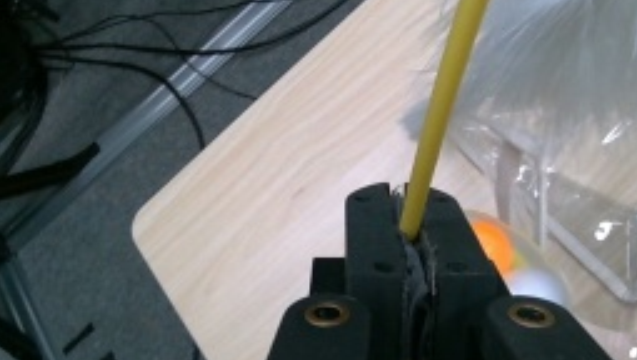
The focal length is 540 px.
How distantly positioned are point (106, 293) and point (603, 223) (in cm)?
117.5

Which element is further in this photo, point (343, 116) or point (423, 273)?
point (343, 116)

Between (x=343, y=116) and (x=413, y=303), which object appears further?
(x=343, y=116)

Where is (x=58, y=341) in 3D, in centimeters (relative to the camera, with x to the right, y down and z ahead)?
(-61.5, 38.3, 130.4)

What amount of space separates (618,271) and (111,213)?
1.21m

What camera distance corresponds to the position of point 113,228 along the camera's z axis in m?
1.33

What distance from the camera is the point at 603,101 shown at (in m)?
0.41

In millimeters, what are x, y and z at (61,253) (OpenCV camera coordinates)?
(-635, 184, 1371)

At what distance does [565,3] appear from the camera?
435 millimetres

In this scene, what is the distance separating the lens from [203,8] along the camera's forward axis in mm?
1421

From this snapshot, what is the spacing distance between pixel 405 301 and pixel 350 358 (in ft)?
0.09

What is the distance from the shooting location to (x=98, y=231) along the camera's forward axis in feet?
4.42

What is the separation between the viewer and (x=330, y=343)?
67 mm

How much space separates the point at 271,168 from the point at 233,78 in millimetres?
872

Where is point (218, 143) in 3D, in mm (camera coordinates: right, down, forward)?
(-95, -34, 528)

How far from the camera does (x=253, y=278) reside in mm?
477

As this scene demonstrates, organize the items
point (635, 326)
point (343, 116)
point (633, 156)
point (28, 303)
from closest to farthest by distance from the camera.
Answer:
point (635, 326) → point (633, 156) → point (343, 116) → point (28, 303)

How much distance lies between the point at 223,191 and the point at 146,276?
0.84m

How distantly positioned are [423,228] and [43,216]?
1495 millimetres

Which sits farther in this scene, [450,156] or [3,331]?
[3,331]

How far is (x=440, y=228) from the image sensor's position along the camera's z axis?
10.1 cm

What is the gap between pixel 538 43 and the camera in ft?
1.44

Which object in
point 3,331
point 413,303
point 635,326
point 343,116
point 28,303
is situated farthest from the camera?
point 28,303
